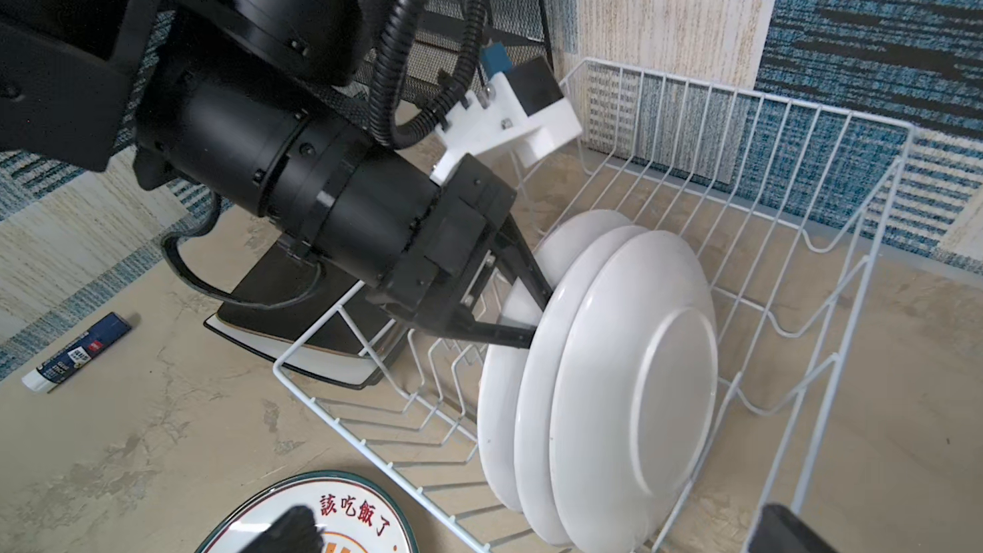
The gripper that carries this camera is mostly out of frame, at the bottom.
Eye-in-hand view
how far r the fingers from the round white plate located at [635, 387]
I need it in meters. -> 0.155 m
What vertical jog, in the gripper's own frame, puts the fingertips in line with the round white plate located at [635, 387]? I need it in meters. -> 0.068 m down
